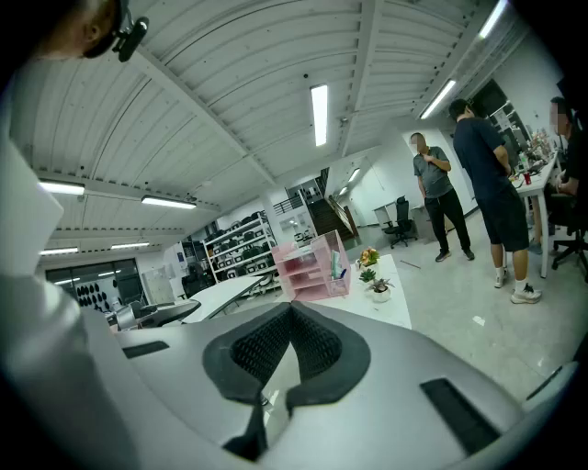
**Question:** What's the spatial distance between the surface at <404, 242> and the surface at <188, 232>? Round it. Reply in plain English.
**Answer:** ~6.5 metres

**Question:** What's the camera's distance to the surface at <188, 232>? Round it. Reply in plain English.
**Answer:** Approximately 4.3 metres.

**Question:** what's the real distance the surface at <244, 117> to the surface at <386, 196>
Round it. Reply in plain English.
**Answer:** Around 4.4 metres.

**Question:** Work out how far the surface at <386, 196> is from the camera's viewpoint. Round it. Reply in plain English.
**Answer:** 3.9 metres or so.

**Question:** how far apart the surface at <276, 117> and the surface at <224, 169>
Round it. Reply in plain English.
**Answer:** Close to 1.5 metres.

**Question:** Estimate the distance from the camera to the surface at <276, 117>. Round it. Reply in plain English.
**Answer:** Around 1.8 metres.

**Question:** What's nearer the camera in this picture, the surface at <244, 117> or the surface at <194, 278>? Reply in plain English.
**Answer:** The surface at <244, 117>, it seems.

**Question:** How far away from the viewer does the surface at <224, 169> sit? Round it. Reply in plain English.
**Answer:** I'd estimate 2.5 metres.

